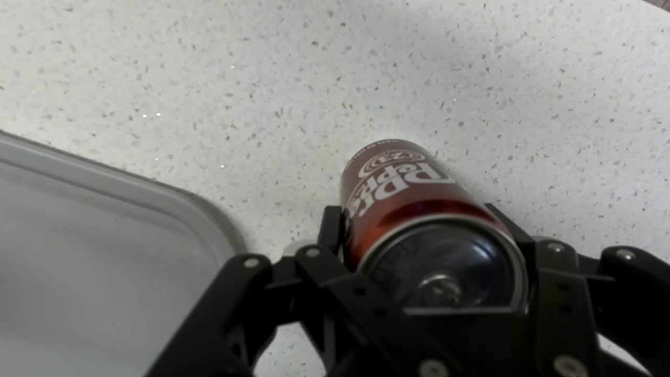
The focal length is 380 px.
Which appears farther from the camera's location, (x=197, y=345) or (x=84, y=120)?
(x=84, y=120)

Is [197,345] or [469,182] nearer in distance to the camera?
[197,345]

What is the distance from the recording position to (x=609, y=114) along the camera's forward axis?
0.21m

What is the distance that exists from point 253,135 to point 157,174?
0.06 metres

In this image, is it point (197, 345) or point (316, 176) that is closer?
point (197, 345)

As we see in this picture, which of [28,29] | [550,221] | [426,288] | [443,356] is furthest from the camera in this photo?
[550,221]

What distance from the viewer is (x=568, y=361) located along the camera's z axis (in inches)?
2.74

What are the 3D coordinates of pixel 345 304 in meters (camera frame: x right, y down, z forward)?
(0.002, 0.028, 0.088)

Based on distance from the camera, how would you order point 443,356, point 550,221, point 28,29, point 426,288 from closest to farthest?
1. point 443,356
2. point 426,288
3. point 28,29
4. point 550,221

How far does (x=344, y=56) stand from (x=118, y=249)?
16.7 cm

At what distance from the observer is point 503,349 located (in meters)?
0.08

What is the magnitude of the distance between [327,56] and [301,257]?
11.4cm

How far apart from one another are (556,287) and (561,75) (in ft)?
0.48

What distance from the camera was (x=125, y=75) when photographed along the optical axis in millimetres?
193

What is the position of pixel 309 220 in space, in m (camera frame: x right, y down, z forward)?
(-0.017, 0.021, 0.220)

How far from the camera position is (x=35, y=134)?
20.1 cm

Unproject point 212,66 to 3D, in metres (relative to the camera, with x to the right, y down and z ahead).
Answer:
(-0.064, -0.059, 0.193)

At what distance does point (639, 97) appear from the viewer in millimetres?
203

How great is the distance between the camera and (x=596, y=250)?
0.23 metres

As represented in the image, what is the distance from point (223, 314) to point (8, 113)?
0.19 metres

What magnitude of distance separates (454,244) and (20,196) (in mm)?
227

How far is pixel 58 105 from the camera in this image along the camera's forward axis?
196mm

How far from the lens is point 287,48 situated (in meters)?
0.19
